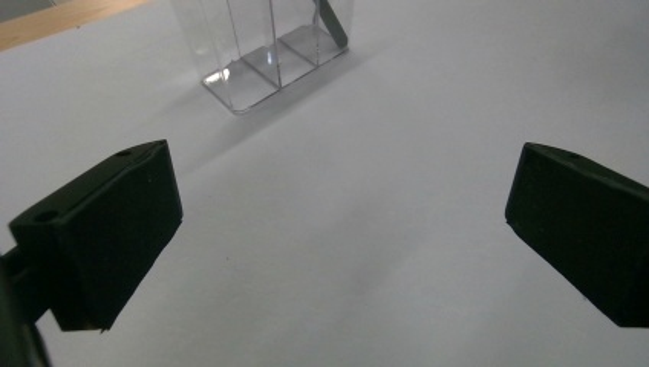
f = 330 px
Work out how far the organiser located at (267, 58) is from the camera's viewpoint. (Unit: mm) A rough figure will do. Estimated at 238mm.
i need the depth for the point at (115, 214)
(Unit: mm) A rough figure will do. I'd estimate 65mm.
Give the depth of the point at (464, 35) relative to the camera. (Unit: mm) A rough figure will do. Roughly 317mm.
what is distance of the point at (37, 152) to the camera
(Unit: mm) A rough figure will do. 236mm.
